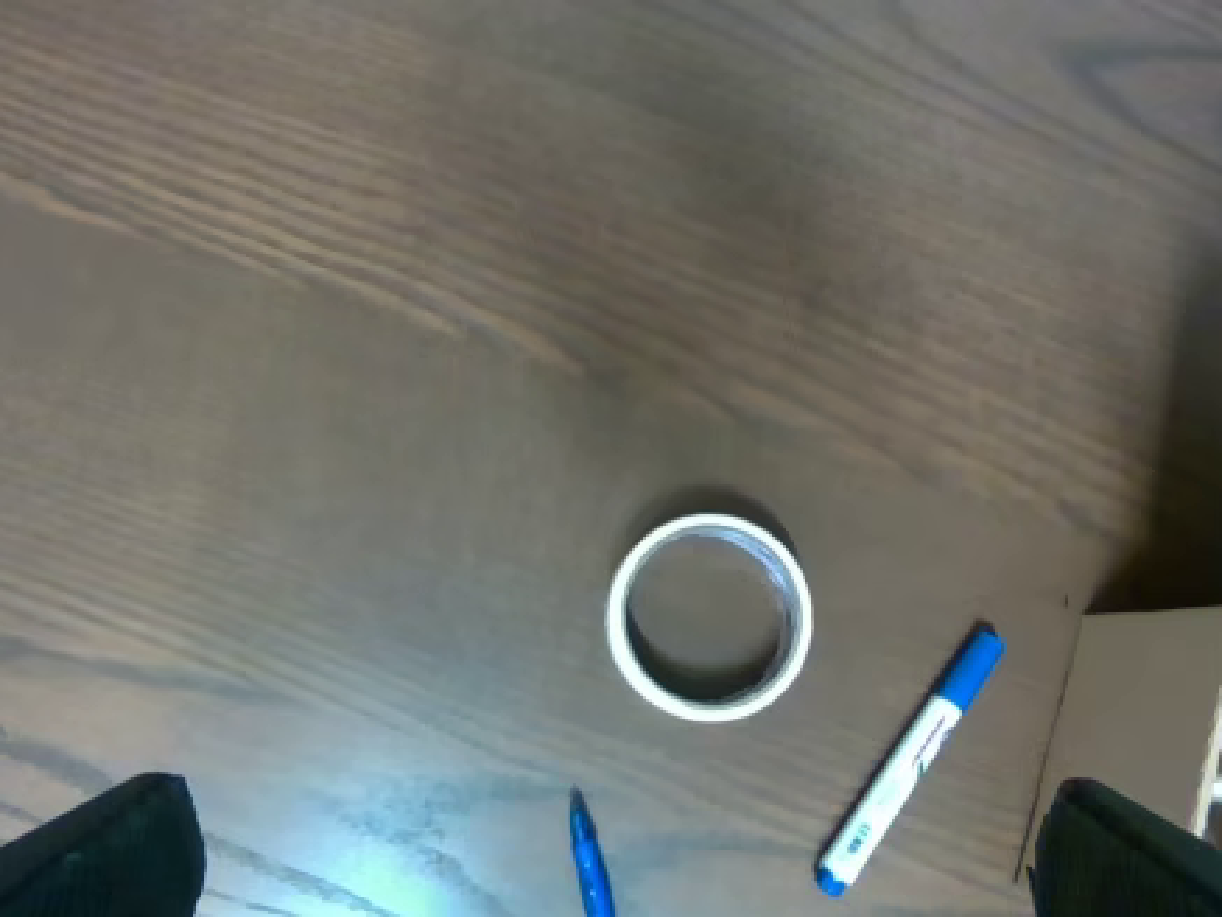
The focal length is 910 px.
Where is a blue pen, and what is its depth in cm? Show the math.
Position in the image: (913, 756)
Edges: (823, 891), (995, 632)
Apparent span = √((995 − 823)² + (891 − 632)²) = 311 px
Real span ≈ 14.2 cm
Distance = focal length × real span ÷ apparent span = 910 × 14.2 ÷ 311 = 41.5 cm
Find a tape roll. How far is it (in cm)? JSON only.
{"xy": [706, 526], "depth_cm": 41.6}
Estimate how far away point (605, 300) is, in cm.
44.1
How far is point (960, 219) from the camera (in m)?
0.464
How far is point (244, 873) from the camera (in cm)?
39.0
